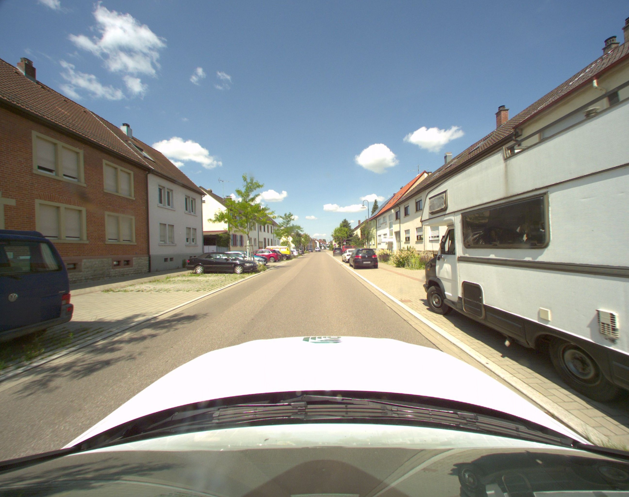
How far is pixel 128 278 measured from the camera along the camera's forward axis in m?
13.6

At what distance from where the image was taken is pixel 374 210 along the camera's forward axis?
7669cm

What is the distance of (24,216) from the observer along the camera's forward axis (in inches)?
388

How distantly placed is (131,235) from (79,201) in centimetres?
362

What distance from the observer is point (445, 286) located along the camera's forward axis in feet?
15.6

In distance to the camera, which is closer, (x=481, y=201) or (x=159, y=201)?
(x=481, y=201)

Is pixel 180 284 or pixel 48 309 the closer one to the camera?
pixel 48 309

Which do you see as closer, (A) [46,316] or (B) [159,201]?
(A) [46,316]

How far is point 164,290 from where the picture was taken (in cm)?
977

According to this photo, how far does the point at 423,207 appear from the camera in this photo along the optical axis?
17.3ft

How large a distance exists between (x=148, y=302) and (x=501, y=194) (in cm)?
898

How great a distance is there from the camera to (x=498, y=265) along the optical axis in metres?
3.08

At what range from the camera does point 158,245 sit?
1779cm

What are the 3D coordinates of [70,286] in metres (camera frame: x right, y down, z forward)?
(-4.52, 0.70, 4.45)

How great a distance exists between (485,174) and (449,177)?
2.89ft

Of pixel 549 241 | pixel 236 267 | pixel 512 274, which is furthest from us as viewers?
pixel 236 267

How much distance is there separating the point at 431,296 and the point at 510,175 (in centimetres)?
327

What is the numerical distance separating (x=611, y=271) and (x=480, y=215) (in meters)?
2.18

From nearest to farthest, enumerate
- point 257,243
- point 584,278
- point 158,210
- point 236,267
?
1. point 584,278
2. point 236,267
3. point 158,210
4. point 257,243

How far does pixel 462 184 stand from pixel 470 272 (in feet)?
4.61

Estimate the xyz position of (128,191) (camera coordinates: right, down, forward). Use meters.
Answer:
(-11.96, -3.64, 15.32)

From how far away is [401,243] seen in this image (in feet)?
94.4

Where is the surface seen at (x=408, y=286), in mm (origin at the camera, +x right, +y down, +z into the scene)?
(3513, 1404, 8755)
